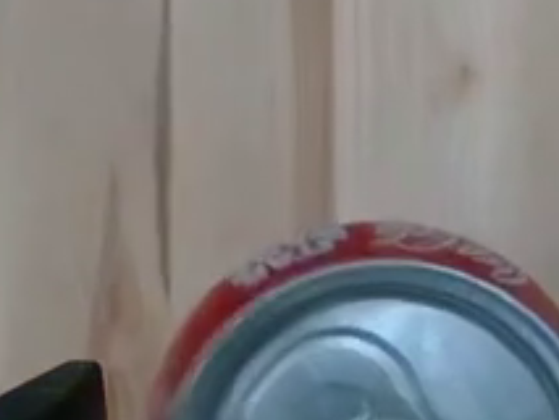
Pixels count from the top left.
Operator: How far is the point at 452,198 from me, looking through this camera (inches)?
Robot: 8.8 inches
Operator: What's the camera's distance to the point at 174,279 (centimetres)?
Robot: 22.9 centimetres
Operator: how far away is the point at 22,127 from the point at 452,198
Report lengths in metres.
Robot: 0.118 metres
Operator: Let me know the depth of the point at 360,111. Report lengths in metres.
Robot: 0.228 metres
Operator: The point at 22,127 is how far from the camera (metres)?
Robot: 0.235 metres
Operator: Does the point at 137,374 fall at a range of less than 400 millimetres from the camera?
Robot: Yes
